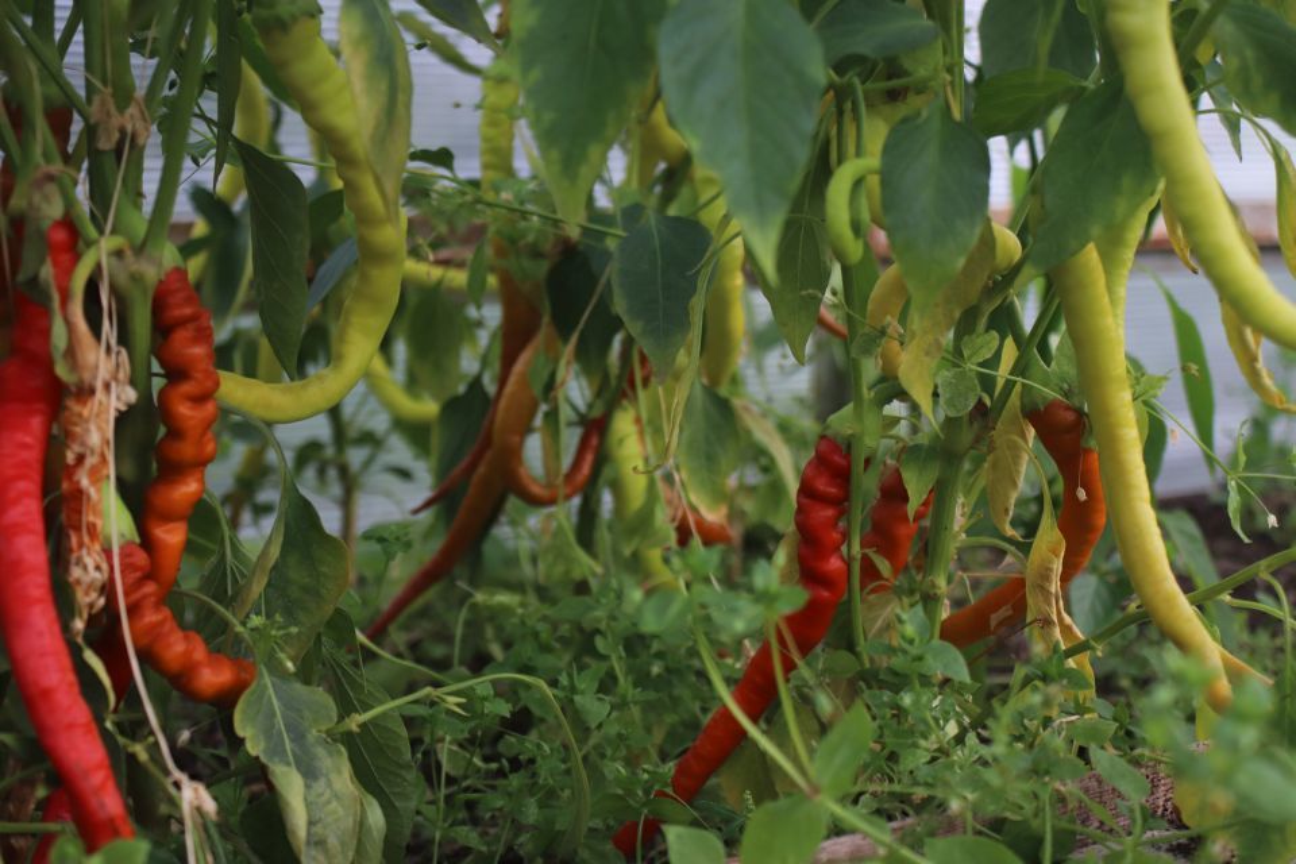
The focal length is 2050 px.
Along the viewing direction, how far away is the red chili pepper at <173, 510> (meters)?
0.764m
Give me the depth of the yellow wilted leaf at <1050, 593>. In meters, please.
0.875m
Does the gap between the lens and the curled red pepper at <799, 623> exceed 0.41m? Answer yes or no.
Yes
